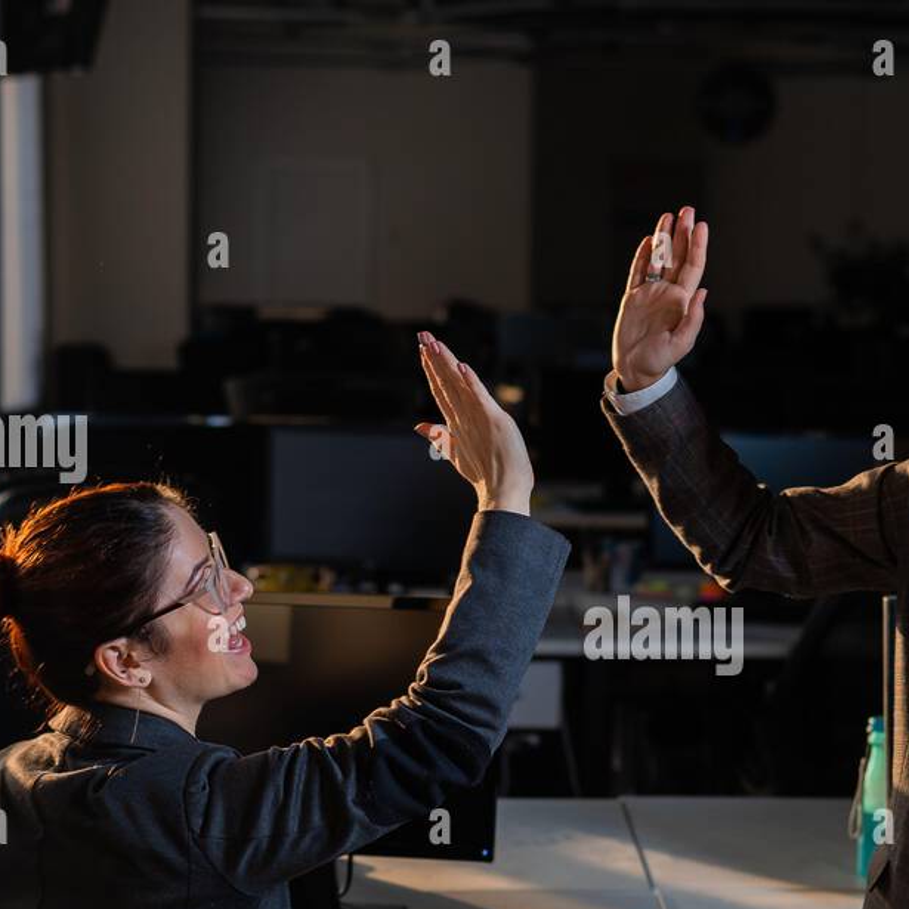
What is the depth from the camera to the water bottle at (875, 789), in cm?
292.0
